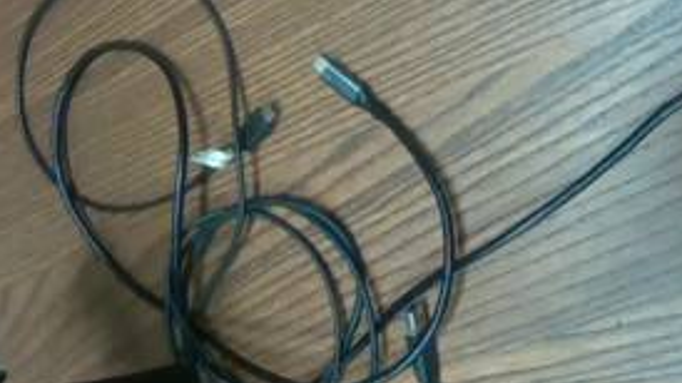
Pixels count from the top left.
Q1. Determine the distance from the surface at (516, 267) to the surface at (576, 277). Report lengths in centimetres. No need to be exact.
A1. 3 centimetres

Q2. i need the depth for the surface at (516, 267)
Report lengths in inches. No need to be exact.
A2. 14 inches

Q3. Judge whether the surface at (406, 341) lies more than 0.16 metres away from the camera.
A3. Yes

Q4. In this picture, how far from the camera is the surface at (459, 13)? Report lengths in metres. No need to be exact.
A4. 0.35 metres

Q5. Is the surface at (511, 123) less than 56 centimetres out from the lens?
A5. Yes

